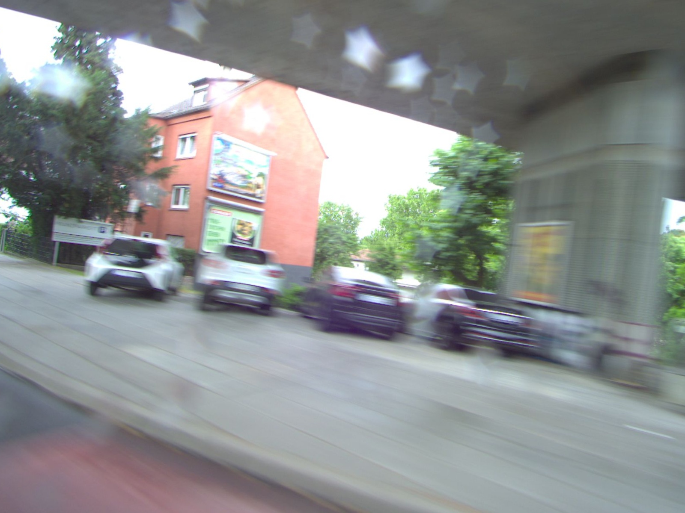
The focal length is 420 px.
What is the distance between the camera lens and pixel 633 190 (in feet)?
27.5

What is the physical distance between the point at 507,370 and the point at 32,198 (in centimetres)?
1903

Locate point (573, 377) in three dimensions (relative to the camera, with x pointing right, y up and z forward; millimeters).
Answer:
(4392, -2219, 7911)

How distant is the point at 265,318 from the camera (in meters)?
9.70

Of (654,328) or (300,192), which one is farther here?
(300,192)

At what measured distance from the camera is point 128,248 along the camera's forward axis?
32.3 ft

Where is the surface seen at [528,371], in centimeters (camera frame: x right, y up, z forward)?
(353, -211, 792)

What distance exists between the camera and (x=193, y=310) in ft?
31.5

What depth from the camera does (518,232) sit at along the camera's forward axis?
11.0m

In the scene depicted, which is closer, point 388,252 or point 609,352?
point 609,352

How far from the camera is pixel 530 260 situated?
407 inches

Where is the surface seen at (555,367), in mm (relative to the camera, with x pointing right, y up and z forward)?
(4567, -2287, 8967)

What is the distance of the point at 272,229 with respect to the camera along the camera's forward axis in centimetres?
2605

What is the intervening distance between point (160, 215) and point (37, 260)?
280 inches

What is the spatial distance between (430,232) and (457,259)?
2075mm

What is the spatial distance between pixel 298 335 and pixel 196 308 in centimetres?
308

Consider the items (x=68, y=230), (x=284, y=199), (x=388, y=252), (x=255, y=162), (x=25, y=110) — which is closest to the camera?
(x=25, y=110)

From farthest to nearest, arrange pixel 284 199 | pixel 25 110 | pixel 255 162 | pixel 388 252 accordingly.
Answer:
pixel 388 252, pixel 284 199, pixel 255 162, pixel 25 110

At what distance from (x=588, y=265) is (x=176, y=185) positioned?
21.9 meters

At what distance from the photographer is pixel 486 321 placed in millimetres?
8593

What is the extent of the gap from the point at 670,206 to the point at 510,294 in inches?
153

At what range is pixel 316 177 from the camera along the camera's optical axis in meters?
28.6
